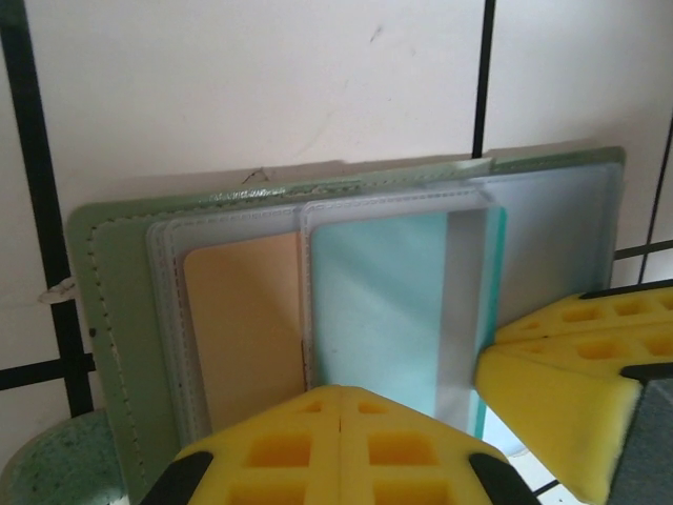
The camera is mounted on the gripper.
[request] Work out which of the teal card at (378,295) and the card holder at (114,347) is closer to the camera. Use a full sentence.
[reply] For the teal card at (378,295) versus the card holder at (114,347), closer to the camera is the card holder.
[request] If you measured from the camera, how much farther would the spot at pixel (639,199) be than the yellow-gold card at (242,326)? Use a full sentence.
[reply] With the yellow-gold card at (242,326) set to zero depth, the spot at pixel (639,199) sits at 6.8 cm.
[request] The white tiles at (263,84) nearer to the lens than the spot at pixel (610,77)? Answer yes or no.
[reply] yes
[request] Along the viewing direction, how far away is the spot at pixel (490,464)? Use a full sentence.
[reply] Relative to the camera, the spot at pixel (490,464) sits at a depth of 6.0 cm.
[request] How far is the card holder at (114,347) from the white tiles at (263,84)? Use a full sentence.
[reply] A straight line from the card holder at (114,347) to the white tiles at (263,84) would be 5.9 cm long.
